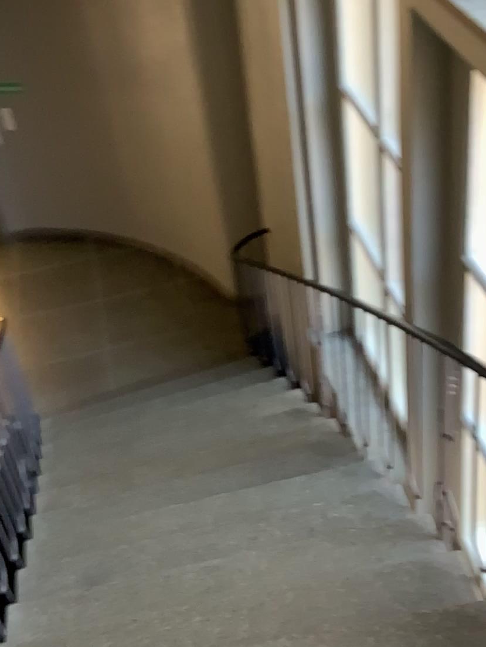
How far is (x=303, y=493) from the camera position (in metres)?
4.19

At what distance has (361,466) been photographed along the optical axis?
14.3ft

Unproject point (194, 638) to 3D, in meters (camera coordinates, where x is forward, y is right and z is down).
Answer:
(3.03, -0.16, 1.01)

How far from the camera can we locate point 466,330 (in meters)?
3.65

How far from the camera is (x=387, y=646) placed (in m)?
2.80

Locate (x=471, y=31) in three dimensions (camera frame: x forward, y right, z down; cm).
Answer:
(250, 61, -78)

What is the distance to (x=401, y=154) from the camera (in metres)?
3.45

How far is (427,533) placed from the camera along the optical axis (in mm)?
3558

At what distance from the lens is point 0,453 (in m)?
4.28

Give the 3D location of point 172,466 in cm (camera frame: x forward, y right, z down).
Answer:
(480, -36, 73)

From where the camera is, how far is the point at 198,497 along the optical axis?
14.2 feet

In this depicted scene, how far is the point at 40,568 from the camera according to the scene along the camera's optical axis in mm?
3854
